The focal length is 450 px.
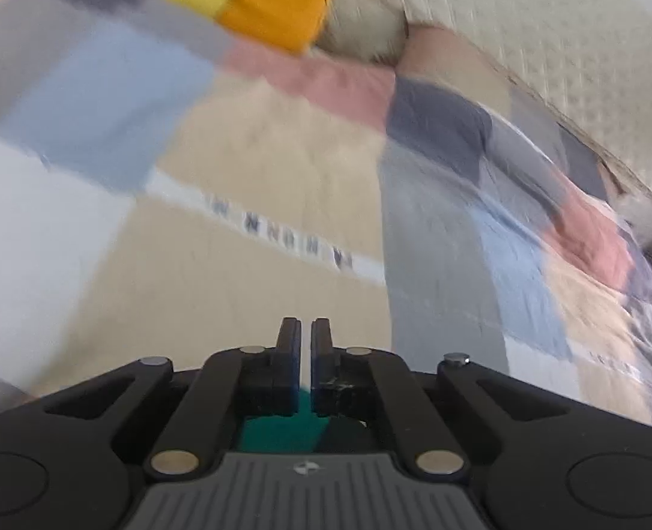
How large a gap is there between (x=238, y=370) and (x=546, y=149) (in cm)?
87.0

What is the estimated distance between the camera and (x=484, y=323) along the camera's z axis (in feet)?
1.606

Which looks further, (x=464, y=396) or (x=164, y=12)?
(x=164, y=12)

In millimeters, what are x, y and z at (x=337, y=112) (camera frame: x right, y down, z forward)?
(16, -203, 579)

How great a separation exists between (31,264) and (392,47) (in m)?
0.806

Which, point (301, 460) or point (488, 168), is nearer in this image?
point (301, 460)

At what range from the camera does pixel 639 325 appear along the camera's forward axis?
2.375ft

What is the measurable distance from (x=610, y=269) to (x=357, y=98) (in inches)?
22.25

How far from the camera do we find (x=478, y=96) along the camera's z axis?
0.741m

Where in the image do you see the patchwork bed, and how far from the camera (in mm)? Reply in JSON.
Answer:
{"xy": [286, 160], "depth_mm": 485}

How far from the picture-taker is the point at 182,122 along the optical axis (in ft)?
1.444

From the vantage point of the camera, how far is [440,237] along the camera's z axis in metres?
0.546

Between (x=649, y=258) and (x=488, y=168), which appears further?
(x=649, y=258)

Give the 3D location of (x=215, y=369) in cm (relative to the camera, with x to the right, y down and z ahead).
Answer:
(-2.4, 2.3, 9.7)

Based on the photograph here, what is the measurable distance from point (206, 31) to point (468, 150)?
0.426 metres

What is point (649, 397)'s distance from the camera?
2.022 ft

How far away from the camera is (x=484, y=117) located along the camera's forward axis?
25.98 inches

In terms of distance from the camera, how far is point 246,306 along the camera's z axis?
347 millimetres
